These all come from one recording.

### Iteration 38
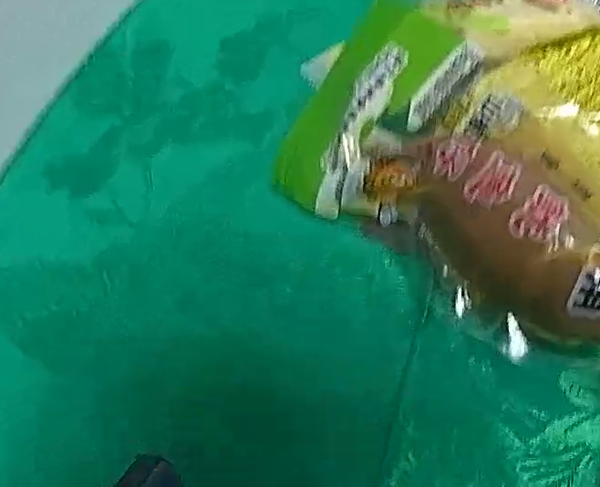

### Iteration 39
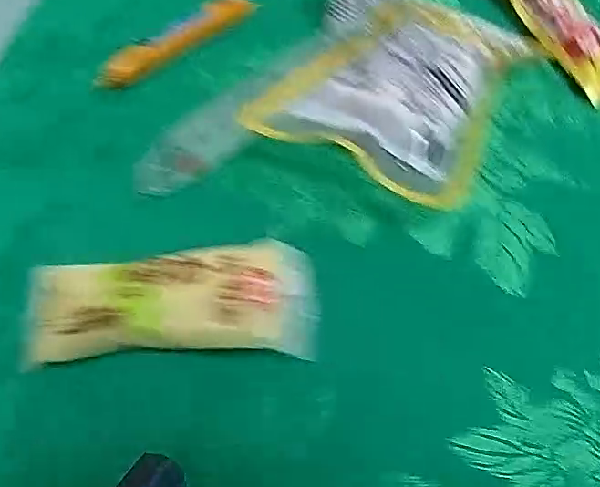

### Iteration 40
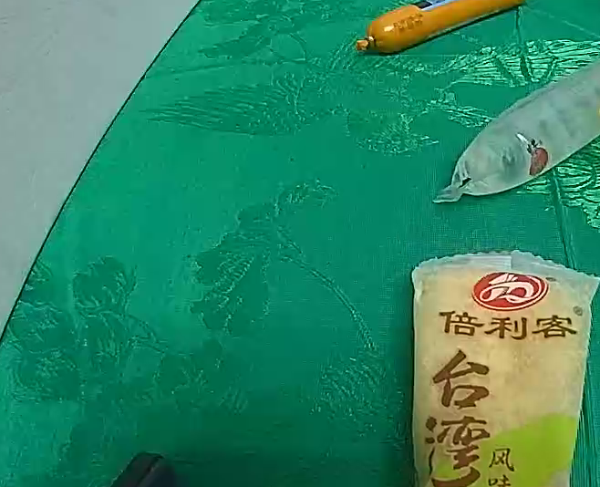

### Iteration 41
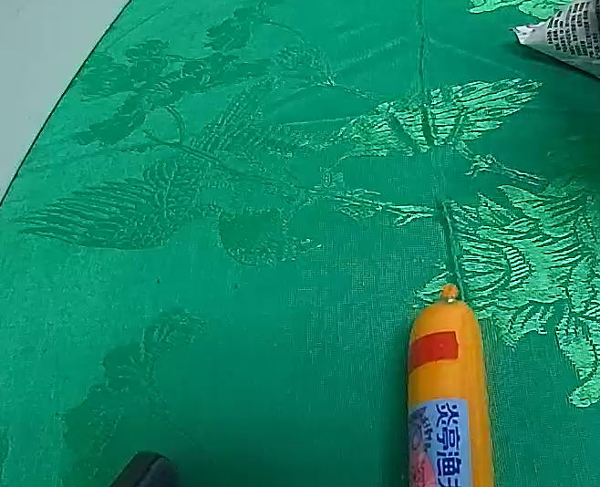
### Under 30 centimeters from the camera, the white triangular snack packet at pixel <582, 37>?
yes

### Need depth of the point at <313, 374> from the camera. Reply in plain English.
About 12.9 centimeters.

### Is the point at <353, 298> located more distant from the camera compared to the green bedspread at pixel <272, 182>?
no

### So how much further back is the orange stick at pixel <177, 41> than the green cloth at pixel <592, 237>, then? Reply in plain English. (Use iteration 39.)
Looks like 8.2 centimeters.

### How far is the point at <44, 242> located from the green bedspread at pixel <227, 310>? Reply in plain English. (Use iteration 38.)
About 7.1 centimeters.

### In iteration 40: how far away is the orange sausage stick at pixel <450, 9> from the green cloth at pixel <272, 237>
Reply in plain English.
roughly 13.0 centimeters

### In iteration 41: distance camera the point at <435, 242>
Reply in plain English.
It's roughly 14.9 centimeters from the lens.

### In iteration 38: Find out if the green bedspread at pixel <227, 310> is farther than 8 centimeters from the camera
yes

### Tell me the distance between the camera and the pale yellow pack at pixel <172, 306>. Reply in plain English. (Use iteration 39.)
18.1 centimeters or so.

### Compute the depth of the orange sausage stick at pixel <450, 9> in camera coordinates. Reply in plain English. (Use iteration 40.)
Maybe 21.5 centimeters.

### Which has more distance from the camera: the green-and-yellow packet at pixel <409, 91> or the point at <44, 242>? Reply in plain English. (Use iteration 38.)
The point at <44, 242> is more distant.

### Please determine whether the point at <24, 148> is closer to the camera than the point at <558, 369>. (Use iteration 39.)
no

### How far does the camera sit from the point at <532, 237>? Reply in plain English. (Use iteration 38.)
I'd estimate 11.1 centimeters.

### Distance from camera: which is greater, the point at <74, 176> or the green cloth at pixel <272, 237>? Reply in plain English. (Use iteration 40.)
The point at <74, 176> is farther.

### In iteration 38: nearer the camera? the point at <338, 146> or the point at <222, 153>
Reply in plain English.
It's the point at <338, 146>.

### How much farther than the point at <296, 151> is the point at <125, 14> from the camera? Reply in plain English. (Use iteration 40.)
by 3.2 centimeters

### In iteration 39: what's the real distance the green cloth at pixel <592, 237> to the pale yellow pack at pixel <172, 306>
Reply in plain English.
About 16.4 centimeters, straight-line.

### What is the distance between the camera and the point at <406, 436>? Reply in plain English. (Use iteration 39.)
Estimated at 16.5 centimeters.

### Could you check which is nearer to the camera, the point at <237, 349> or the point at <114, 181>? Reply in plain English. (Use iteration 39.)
The point at <237, 349> is closest.

